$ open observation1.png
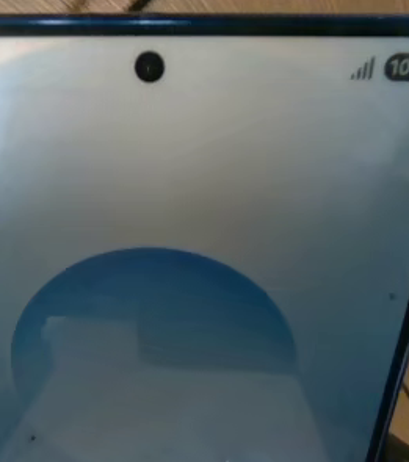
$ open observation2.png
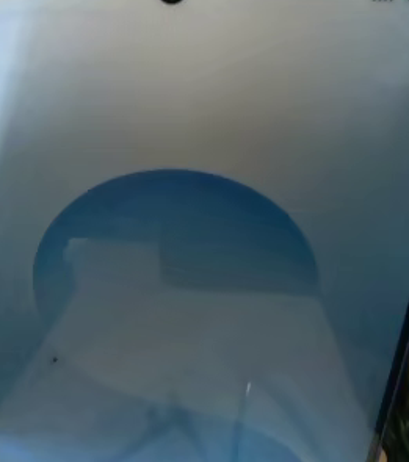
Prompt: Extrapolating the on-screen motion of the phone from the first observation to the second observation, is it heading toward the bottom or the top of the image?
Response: the top

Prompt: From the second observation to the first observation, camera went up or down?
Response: up

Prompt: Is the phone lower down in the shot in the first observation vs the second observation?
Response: yes

